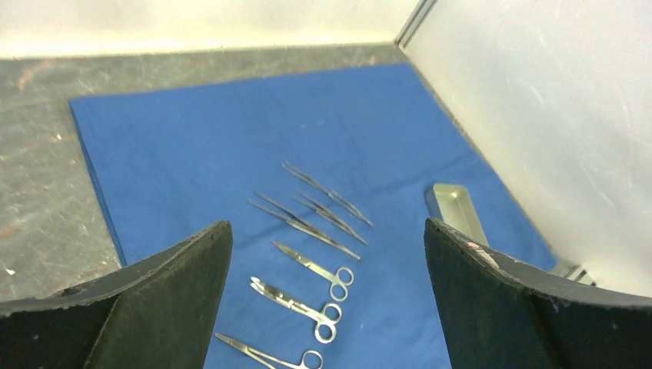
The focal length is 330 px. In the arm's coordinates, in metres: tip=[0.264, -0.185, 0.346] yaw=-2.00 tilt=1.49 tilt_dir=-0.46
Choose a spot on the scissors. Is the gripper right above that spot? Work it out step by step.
Scissors: pixel (252, 353)
Where the gripper would land: (233, 342)
Error right in the picture ≈ 0.025 m
Error up in the picture ≈ -0.011 m
Picture right, in the arm's axes = (cos(yaw), sin(yaw)) = (cos(-2.00), sin(-2.00)) = (-0.416, -0.909)
Picture up, in the arm's axes = (-sin(yaw), cos(yaw)) = (0.909, -0.416)
Move = error right · picture right + error up · picture up = 0.025 · (-0.416, -0.909) + (-0.011) · (0.909, -0.416) = (-0.020, -0.018) m
Target = tip + move = (0.264, -0.185) + (-0.020, -0.018) = (0.244, -0.203) m
Length of the move = √((-0.020)² + (-0.018)²) = 0.027 m
Lined up (within 0.02 m)? 0.027 ≥ 0.02, so no
